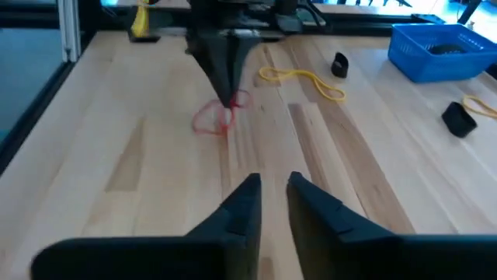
(1) What left-right shift would put the TCP in line with the blue basket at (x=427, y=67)? Answer in mm. Number only. Use signs: + is left.
Solution: -267
(2) Distance from the jaw tips to the blue basket along the approach axis? Answer in mm. Number only.
Solution: 320
